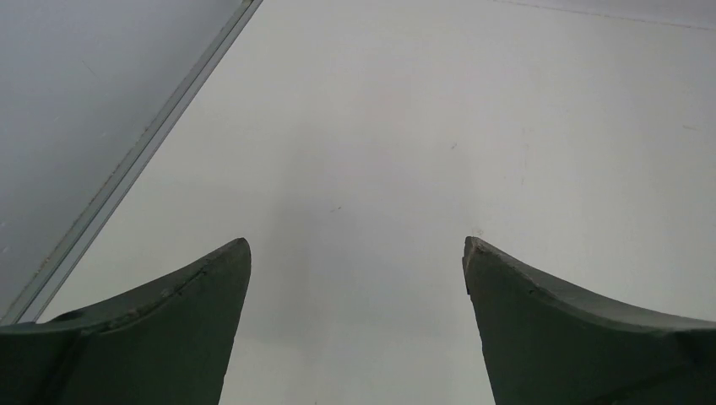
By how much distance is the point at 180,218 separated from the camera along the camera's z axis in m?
0.261

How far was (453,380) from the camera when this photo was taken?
20.6 cm

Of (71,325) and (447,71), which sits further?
(447,71)

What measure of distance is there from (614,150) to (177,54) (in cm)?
43.2

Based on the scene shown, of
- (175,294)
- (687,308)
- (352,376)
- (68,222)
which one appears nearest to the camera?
(175,294)

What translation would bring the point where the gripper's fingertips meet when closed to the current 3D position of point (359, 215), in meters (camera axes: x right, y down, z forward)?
(0.001, -0.009, 0.116)

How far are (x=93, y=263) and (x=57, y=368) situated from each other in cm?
22.8

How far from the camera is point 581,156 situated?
0.302m

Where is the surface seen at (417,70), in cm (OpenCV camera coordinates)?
(5.8, -13.3, 36.1)

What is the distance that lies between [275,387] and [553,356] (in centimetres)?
16.6

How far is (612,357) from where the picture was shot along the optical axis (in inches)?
2.44

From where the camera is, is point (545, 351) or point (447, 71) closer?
point (545, 351)

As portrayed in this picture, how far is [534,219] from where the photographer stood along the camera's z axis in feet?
0.875

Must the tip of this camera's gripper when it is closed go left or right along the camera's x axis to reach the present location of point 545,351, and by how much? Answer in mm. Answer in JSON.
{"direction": "right", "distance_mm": 45}

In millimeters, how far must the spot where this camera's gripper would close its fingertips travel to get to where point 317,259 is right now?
102

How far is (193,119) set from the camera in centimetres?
31.7

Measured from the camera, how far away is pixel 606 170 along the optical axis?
29.4 centimetres

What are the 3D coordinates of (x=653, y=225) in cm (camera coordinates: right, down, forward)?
(21.8, 1.6, 26.6)

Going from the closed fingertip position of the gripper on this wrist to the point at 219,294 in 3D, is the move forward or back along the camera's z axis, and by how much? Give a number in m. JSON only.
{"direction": "back", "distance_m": 0.033}

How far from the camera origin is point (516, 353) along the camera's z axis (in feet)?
0.331

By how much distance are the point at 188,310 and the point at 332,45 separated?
347 mm

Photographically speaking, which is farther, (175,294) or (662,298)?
(662,298)

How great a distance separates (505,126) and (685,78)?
0.210 m

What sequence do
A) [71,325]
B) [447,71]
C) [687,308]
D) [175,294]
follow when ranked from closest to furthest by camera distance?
[71,325], [175,294], [687,308], [447,71]

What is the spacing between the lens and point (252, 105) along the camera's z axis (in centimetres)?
32.8

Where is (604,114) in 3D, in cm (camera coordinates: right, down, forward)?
(22.5, -8.3, 33.1)

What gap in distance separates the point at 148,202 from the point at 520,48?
0.388 m
